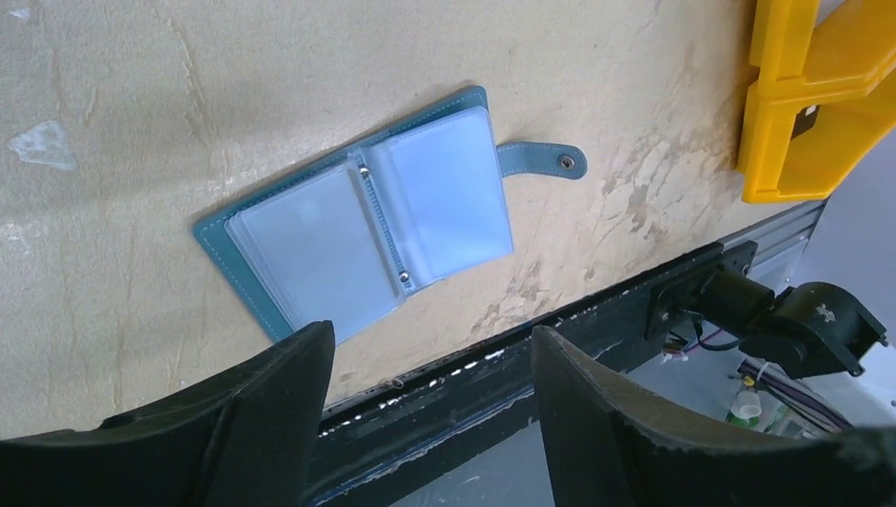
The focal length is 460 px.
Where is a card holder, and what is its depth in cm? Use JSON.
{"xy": [331, 245], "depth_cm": 22.4}
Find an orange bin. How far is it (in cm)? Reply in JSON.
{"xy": [825, 63], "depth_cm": 34.4}
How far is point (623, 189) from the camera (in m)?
0.366
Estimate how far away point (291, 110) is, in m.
0.197
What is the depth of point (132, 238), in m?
0.184
